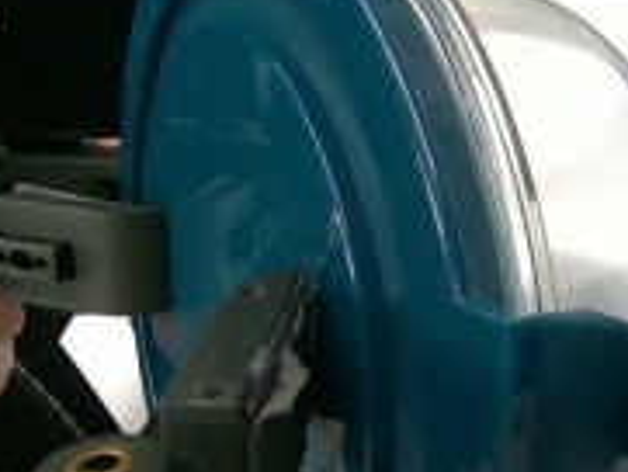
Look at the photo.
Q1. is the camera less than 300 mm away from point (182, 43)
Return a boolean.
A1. True

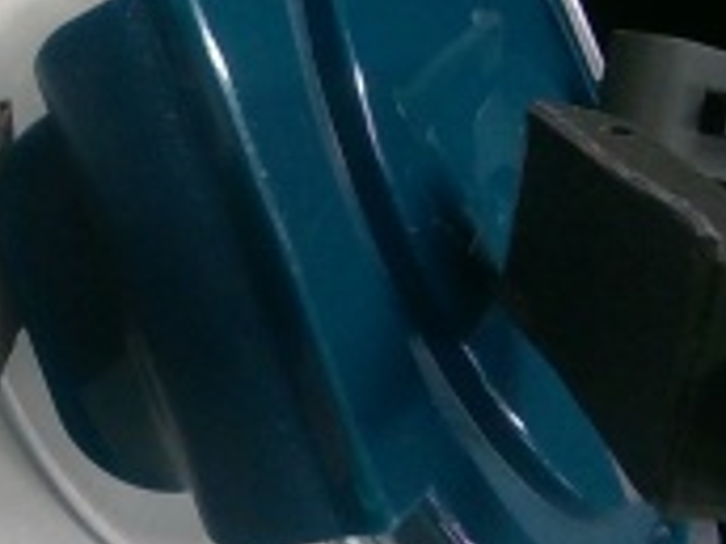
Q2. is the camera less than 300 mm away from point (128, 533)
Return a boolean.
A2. True

